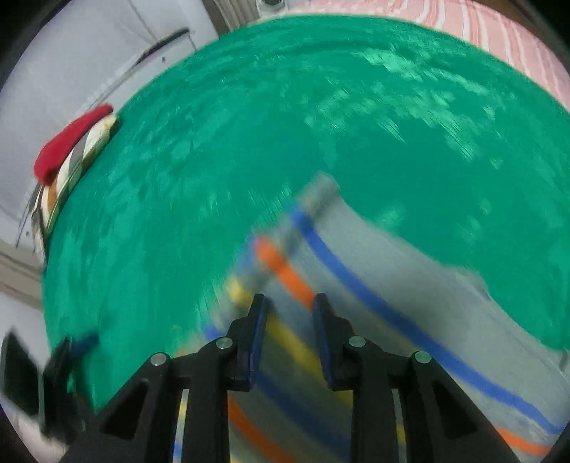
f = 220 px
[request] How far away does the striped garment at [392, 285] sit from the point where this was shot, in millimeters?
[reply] 119mm
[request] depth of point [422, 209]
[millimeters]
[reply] 133mm
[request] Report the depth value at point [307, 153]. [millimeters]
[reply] 174mm
